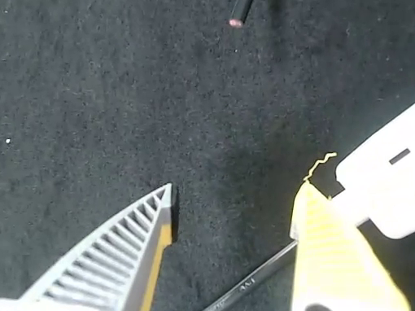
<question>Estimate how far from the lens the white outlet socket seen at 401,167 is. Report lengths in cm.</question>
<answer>approximately 11.5 centimetres</answer>
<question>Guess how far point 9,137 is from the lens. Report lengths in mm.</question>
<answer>approximately 177 millimetres</answer>
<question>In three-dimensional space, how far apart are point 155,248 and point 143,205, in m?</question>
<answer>approximately 0.015 metres</answer>
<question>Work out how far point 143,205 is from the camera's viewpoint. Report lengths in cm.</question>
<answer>approximately 11.2 centimetres</answer>
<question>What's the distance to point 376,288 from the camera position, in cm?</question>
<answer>approximately 8.2 centimetres</answer>
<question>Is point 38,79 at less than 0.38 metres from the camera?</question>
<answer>yes</answer>
